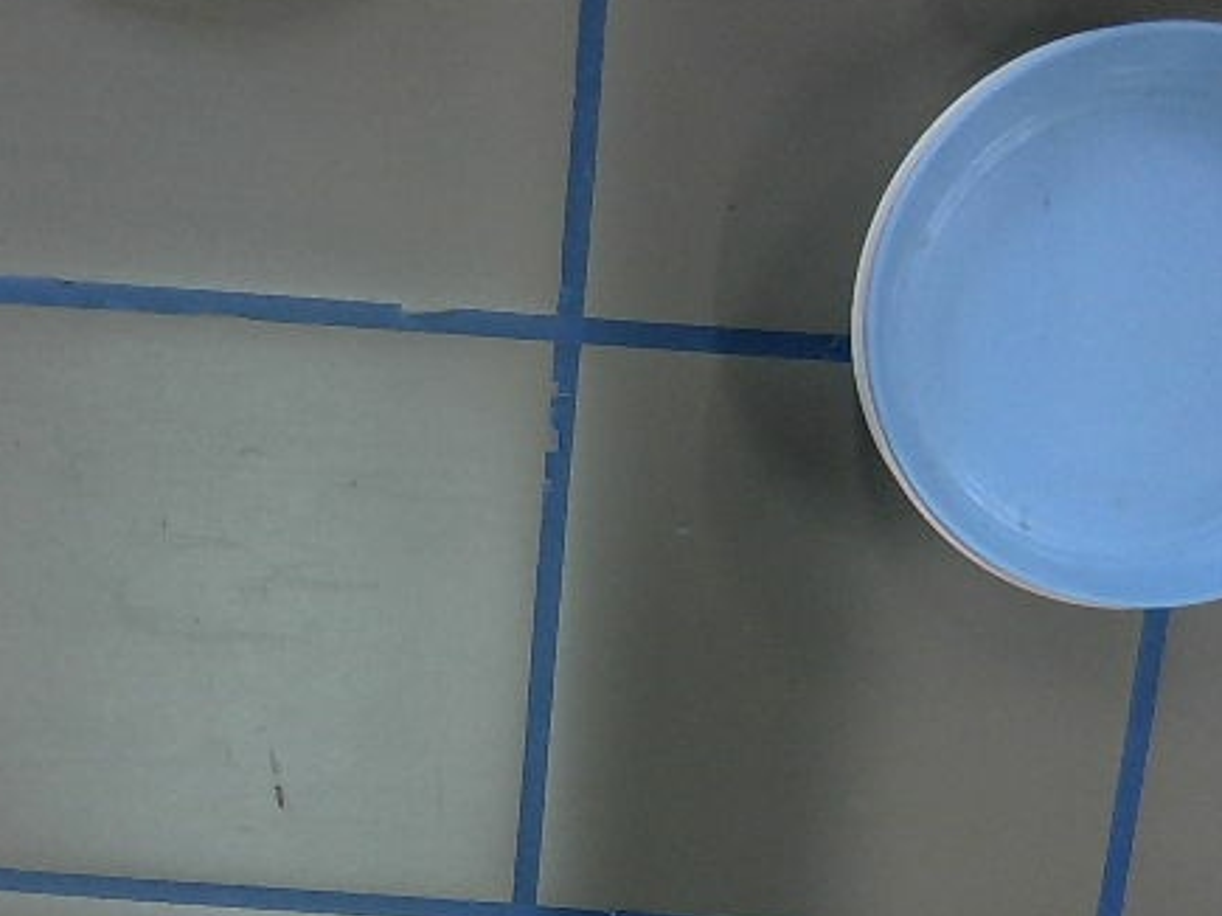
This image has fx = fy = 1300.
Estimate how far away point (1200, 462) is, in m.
0.492
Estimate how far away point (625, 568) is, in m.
0.518
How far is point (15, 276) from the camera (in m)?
0.499
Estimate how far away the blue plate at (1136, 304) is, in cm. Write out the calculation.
Actual size ≈ 20.4 cm
Edges: (1133, 26), (1133, 605)
Apparent size = 605 − 26 = 579 px
Distance = focal length × actual size / apparent size = 1300 × 20.4 / 579 = 45.8 cm
